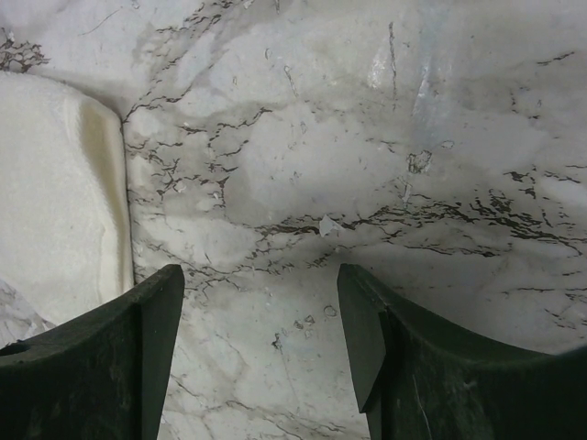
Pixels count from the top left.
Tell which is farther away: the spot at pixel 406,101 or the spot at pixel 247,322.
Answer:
the spot at pixel 247,322
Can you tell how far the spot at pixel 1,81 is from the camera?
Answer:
23.5 cm
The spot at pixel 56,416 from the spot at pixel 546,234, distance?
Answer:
13.1 cm
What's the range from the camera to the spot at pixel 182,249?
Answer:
20.4 cm
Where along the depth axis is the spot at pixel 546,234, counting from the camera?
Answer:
12.1 cm
